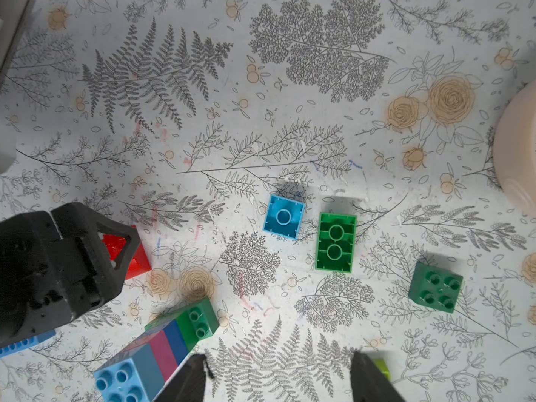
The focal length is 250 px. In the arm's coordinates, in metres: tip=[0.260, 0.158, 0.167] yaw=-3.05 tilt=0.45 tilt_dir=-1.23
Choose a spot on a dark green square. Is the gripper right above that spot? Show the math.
Dark green square: pixel (436, 286)
Spot straight below the gripper: (297, 273)
Offset right in the picture ≈ 0.119 m
Offset up in the picture ≈ -0.002 m
Picture right, in the arm's axes = (cos(yaw), sin(yaw)) = (cos(-3.05), sin(-3.05)) = (-0.996, -0.091)
Picture up, in the arm's axes = (-sin(yaw), cos(yaw)) = (0.091, -0.996)
Move = offset right * picture right + offset up * picture up = 0.119 * (-0.996, -0.091) + (-0.002) * (0.091, -0.996) = (-0.119, -0.009) m
New position = tip + move = (0.260, 0.158) + (-0.119, -0.009) = (0.141, 0.149) m
Distance to move = sqrt((-0.119)^2 + (-0.009)^2) = 0.119 m
Lined up (within 0.02 m)? 0.119 >= 0.02, so no
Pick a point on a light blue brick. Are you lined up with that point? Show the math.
Light blue brick: pixel (284, 217)
Spot straight below the gripper: (297, 273)
Offset right in the picture ≈ -0.011 m
Offset up in the picture ≈ 0.051 m
Picture right, in the arm's axes = (cos(yaw), sin(yaw)) = (cos(-3.05), sin(-3.05)) = (-0.996, -0.091)
Picture up, in the arm's axes = (-sin(yaw), cos(yaw)) = (0.091, -0.996)
Move = offset right * picture right + offset up * picture up = -0.011 * (-0.996, -0.091) + 0.051 * (0.091, -0.996) = (0.016, -0.050) m
New position = tip + move = (0.260, 0.158) + (0.016, -0.050) = (0.276, 0.108) m
Distance to move = sqrt(0.016^2 + (-0.050)^2) = 0.052 m
Lined up (within 0.02 m)? 0.052 >= 0.02, so no
